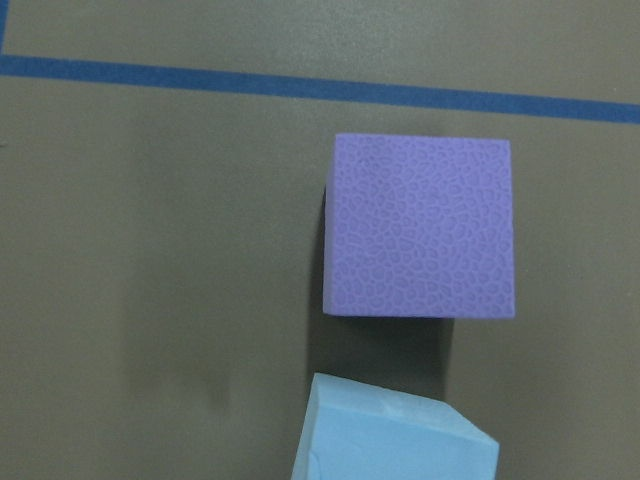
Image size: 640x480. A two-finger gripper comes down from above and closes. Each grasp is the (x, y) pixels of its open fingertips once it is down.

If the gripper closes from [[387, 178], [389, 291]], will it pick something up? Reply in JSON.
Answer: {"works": false, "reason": "too_narrow"}

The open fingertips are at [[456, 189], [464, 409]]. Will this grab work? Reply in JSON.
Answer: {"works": false, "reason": "finger_hits_object"}

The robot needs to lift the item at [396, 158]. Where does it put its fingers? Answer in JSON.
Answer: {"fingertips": [[384, 126], [435, 346]]}

